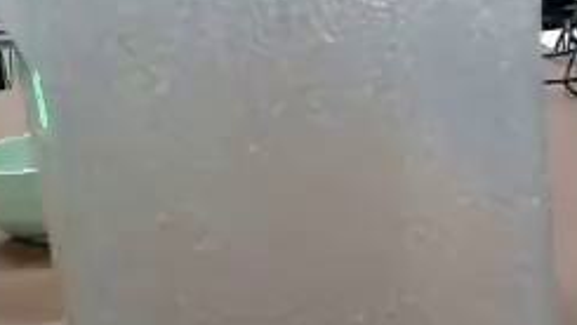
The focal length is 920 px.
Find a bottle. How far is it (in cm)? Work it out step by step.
Pixel: (290, 125)
Edge pixels: (49, 114), (540, 83)
Apparent size = √((540 - 49)² + (114 - 83)²) = 492 px
Actual size ≈ 7.0 cm
Depth = focal length · actual size / apparent size = 920 · 7.0 / 492 = 13.1 cm
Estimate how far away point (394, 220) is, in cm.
12.4
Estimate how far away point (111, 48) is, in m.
0.12
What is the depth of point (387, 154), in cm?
12.3
